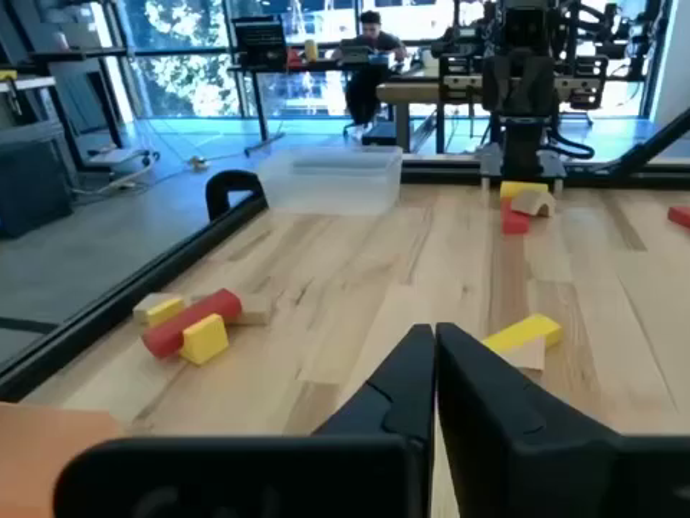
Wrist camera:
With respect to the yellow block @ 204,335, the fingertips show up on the right side of the frame.
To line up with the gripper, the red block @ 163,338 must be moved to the right in this image.
